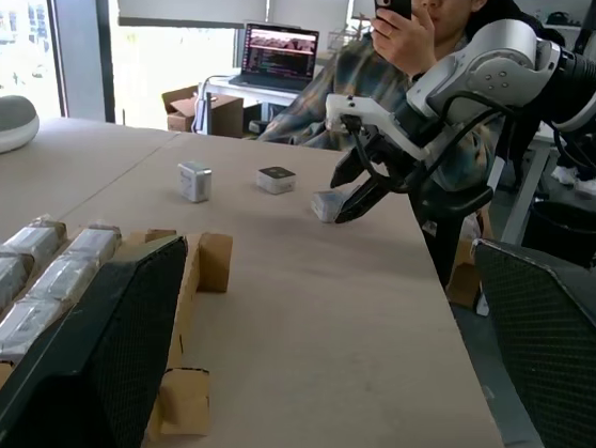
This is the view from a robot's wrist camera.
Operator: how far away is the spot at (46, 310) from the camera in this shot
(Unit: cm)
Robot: 23.3
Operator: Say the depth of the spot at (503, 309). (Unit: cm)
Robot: 9.0
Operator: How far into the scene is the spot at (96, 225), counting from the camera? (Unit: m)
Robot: 0.325
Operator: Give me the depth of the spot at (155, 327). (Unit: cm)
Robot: 8.0
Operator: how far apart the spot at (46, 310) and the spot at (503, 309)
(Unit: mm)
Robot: 236
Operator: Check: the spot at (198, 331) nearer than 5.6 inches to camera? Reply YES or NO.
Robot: NO
